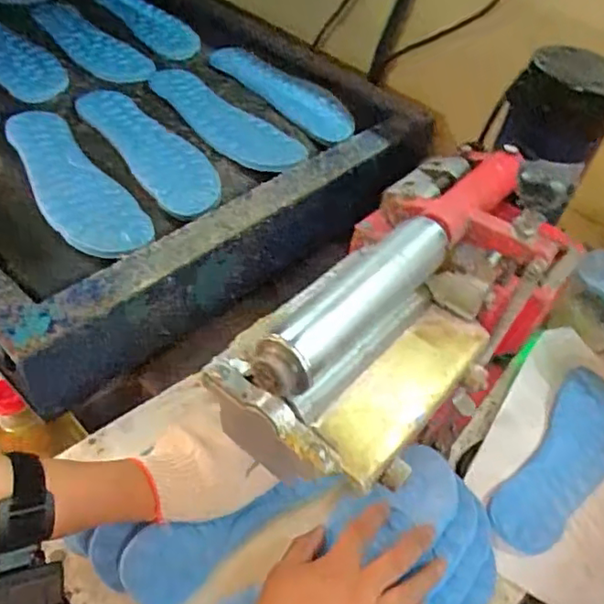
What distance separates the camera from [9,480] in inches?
15.24

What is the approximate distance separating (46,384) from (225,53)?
1.694ft

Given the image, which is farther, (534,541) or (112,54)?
(112,54)

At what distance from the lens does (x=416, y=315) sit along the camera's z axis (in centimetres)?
42.6

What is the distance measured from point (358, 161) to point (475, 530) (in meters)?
0.425

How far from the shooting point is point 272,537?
498 millimetres

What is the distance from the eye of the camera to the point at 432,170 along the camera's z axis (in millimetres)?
506

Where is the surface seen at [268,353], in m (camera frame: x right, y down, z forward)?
(-0.018, 0.028, 0.317)

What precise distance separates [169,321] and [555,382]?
0.415 meters

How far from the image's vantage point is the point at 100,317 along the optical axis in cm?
50.8

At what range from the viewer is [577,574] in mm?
511

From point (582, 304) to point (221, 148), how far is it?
457mm

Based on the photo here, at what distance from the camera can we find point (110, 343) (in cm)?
54.1

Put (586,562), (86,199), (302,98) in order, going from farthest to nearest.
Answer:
(302,98) > (86,199) > (586,562)

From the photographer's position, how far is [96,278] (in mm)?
535

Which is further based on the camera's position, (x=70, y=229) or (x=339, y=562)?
(x=70, y=229)

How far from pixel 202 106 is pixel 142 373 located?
1.126 ft

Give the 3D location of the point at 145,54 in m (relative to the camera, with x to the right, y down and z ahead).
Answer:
(-0.208, -0.328, 0.787)

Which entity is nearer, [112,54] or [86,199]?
[86,199]

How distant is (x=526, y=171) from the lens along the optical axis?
395mm

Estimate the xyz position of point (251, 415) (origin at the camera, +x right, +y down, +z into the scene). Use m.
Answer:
(-0.030, 0.066, 0.349)

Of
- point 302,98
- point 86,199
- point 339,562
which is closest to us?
point 339,562

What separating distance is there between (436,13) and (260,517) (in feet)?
2.291
